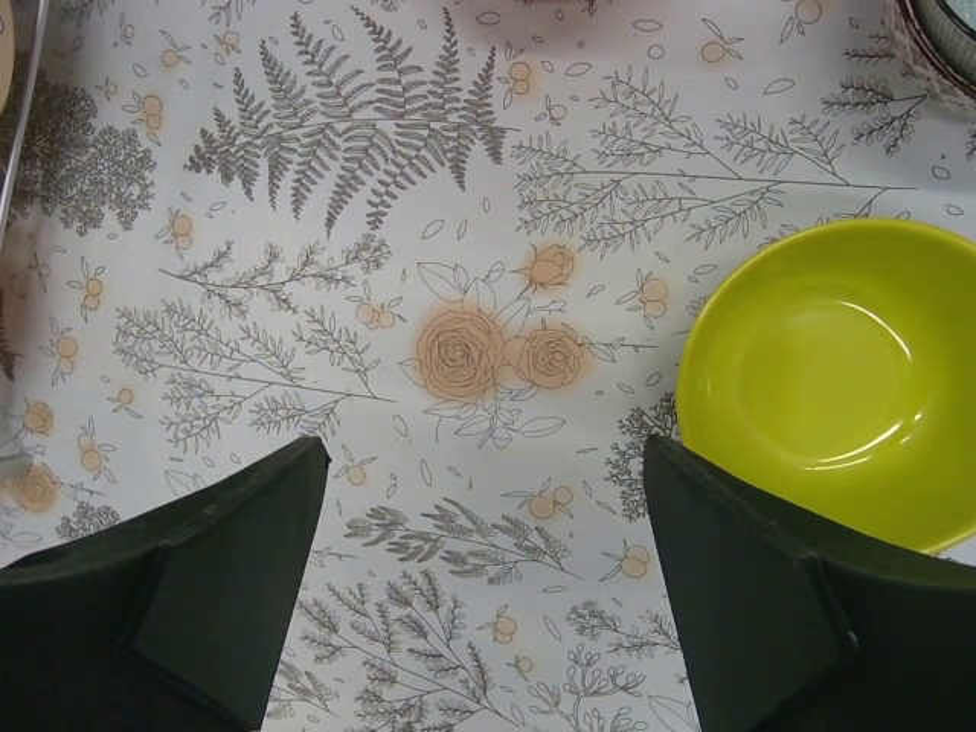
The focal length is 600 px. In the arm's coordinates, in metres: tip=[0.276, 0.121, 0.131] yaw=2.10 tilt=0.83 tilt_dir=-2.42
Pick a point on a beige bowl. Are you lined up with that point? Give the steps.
Beige bowl: pixel (926, 67)
Going straight down, the gripper lands at: (542, 400)
Error right in the image ≈ 0.121 m
Error up in the image ≈ 0.109 m
Image right, in the arm's axes = (cos(yaw), sin(yaw)) = (cos(2.10), sin(2.10)) = (-0.505, 0.863)
Image up, in the arm's axes = (-sin(yaw), cos(yaw)) = (-0.863, -0.505)
Move = error right * image right + error up * image up = 0.121 * (-0.505, 0.863) + 0.109 * (-0.863, -0.505) = (-0.155, 0.049) m
New position = tip + move = (0.276, 0.121) + (-0.155, 0.049) = (0.121, 0.170) m
Distance to move = sqrt((-0.155)^2 + 0.049^2) = 0.163 m
Lined up (within 0.02 m)? 0.163 >= 0.02, so no
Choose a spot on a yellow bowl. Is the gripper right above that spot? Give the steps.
Yellow bowl: pixel (828, 372)
Going straight down, the gripper lands at: (542, 400)
Error right in the image ≈ 0.113 m
Error up in the image ≈ 0.014 m
Image right, in the arm's axes = (cos(yaw), sin(yaw)) = (cos(2.10), sin(2.10)) = (-0.505, 0.863)
Image up, in the arm's axes = (-sin(yaw), cos(yaw)) = (-0.863, -0.505)
Move = error right * image right + error up * image up = 0.113 * (-0.505, 0.863) + 0.014 * (-0.863, -0.505) = (-0.069, 0.090) m
New position = tip + move = (0.276, 0.121) + (-0.069, 0.090) = (0.207, 0.211) m
Distance to move = sqrt((-0.069)^2 + 0.090^2) = 0.113 m
Lined up (within 0.02 m)? 0.113 >= 0.02, so no
